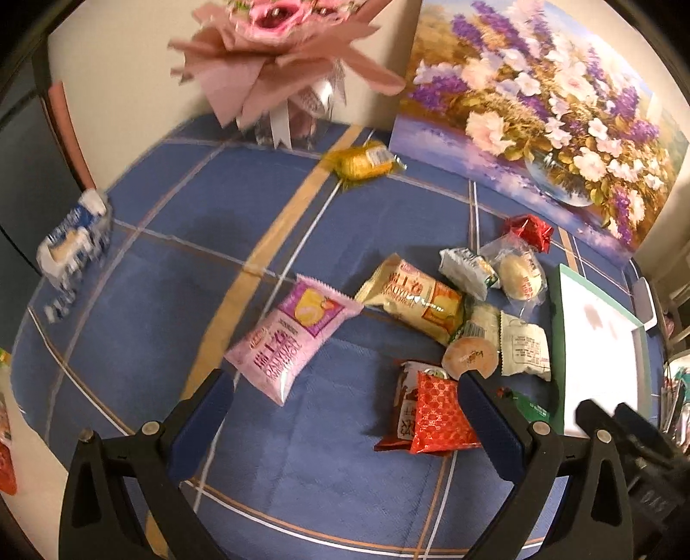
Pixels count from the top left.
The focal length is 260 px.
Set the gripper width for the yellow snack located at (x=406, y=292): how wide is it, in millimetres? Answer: 47 millimetres wide.
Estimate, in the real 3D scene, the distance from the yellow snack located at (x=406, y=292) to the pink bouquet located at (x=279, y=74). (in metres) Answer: Roughly 0.298 metres.
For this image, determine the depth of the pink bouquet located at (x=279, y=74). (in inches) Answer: 9.1 inches.
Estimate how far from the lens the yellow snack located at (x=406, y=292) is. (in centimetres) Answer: The yellow snack located at (x=406, y=292) sits about 22.2 centimetres away.
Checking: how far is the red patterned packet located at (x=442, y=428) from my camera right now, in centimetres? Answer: Its depth is about 16.6 centimetres.
